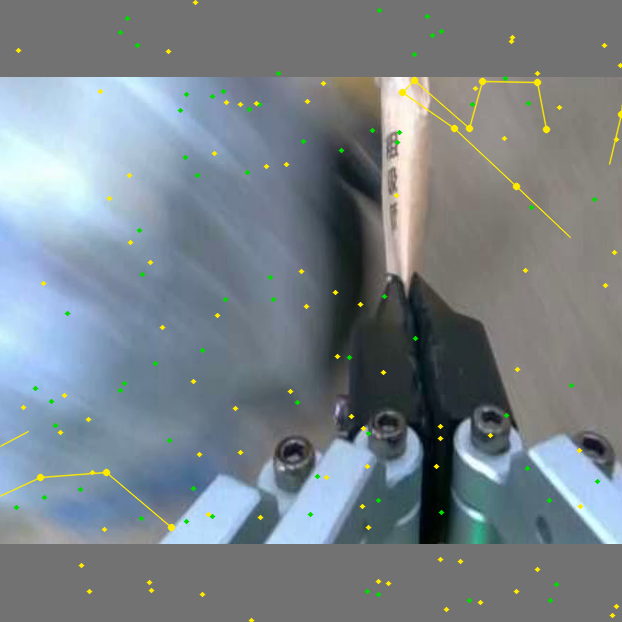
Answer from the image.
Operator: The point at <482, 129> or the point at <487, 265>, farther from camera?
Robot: My answer is the point at <482, 129>.
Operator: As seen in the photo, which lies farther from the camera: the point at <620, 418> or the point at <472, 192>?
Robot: The point at <472, 192> is farther.
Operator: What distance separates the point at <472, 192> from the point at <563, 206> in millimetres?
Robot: Straight line: 103 mm.
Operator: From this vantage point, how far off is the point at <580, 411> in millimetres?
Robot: 350 mm from the camera.
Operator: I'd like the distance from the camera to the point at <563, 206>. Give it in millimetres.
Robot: That's 428 mm.
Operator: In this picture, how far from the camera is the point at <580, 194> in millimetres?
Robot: It's 421 mm away.
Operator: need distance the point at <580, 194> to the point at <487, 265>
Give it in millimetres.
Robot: Roughly 101 mm.
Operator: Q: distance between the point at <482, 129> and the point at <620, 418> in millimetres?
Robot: 303 mm or so.
